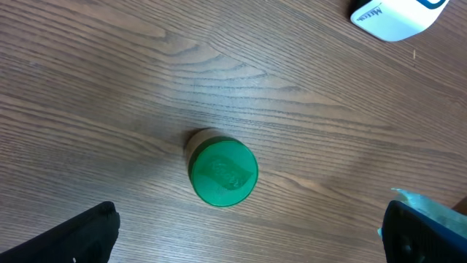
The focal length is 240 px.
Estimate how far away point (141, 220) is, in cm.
29.3
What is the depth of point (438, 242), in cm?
6.7
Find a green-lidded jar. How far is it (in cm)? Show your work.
Location: (222, 164)
Edge pixels: (203, 199), (235, 139)
Apparent size = sqrt((235 - 203)^2 + (199 - 139)^2) = 68 px
True size ≈ 6.3 cm
Depth = focal length * true size / apparent size = 240 * 6.3 / 68 = 22.2 cm
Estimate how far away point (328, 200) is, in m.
0.365
